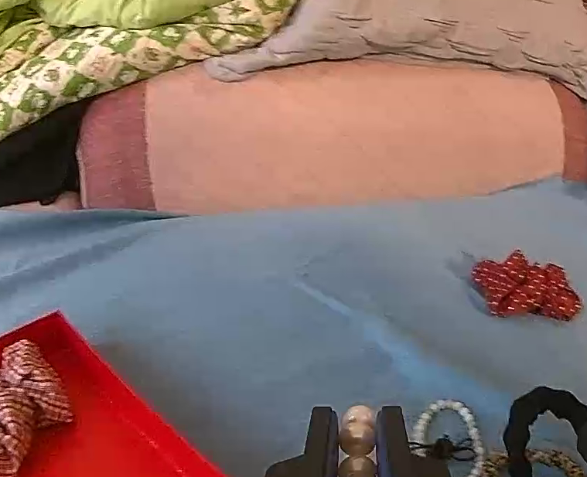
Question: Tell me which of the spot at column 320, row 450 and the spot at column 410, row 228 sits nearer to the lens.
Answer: spot at column 320, row 450

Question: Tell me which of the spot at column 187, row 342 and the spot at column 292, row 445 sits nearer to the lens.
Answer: spot at column 292, row 445

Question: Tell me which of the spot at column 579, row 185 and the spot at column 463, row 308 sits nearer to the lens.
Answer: spot at column 463, row 308

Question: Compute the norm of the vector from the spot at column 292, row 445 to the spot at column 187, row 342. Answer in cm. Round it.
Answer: 12

